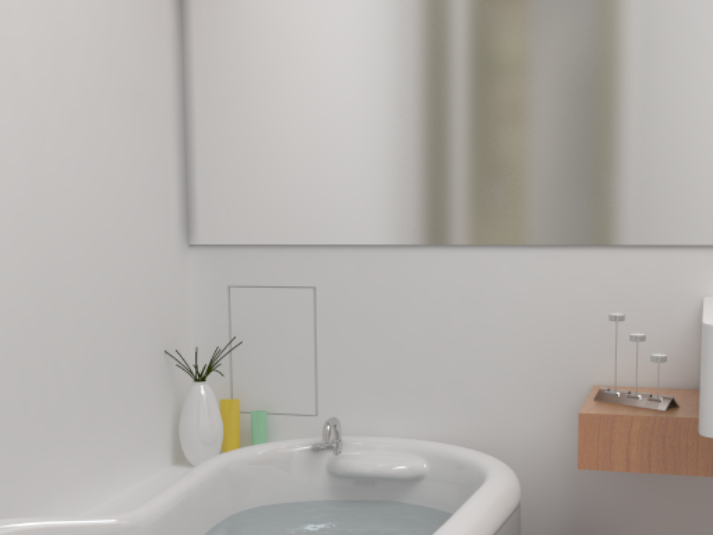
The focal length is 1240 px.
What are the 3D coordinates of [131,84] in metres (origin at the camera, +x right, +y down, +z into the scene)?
(-0.52, -0.42, 2.90)

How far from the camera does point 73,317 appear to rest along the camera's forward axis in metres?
2.62

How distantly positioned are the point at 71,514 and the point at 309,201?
0.99 m

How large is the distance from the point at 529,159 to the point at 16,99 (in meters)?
1.21

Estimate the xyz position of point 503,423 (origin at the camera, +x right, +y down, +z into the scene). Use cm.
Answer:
(36, 38, 304)

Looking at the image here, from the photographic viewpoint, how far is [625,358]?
2950mm

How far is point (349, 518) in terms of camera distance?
2814 millimetres

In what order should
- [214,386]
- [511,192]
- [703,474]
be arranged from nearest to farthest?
1. [703,474]
2. [511,192]
3. [214,386]

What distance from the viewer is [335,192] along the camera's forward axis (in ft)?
10.2

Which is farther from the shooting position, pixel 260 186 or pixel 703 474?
pixel 260 186

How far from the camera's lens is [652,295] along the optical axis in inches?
115

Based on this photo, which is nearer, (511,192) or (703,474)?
(703,474)

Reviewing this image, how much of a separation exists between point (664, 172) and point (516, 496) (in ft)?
2.73

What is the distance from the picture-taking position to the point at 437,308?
10.0ft

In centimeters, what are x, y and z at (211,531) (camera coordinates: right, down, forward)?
(-32, 58, 268)

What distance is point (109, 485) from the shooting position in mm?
2777

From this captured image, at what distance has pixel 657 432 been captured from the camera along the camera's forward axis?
102 inches

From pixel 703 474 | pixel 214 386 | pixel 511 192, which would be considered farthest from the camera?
pixel 214 386

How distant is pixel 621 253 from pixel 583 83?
0.40 metres

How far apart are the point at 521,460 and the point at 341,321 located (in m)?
0.56

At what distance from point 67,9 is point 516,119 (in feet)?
3.48

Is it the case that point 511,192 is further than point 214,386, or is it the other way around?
point 214,386

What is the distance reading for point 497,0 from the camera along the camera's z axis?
9.72ft
